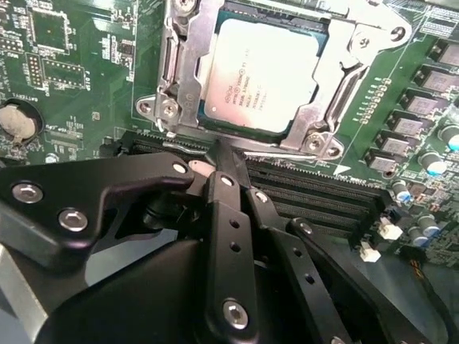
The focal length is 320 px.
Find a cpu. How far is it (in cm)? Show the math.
Location: (263, 74)
Endpoints: (211, 65), (314, 89)
Apparent span = sqrt((314 - 211)**2 + (89 - 65)**2) = 106 px
Real span ~ 4.4 cm
Depth = focal length * real span / apparent span = 320 * 4.4 / 106 = 13.3 cm
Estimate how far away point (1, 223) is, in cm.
6.8
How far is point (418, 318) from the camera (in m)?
0.167
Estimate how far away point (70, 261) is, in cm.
6.9
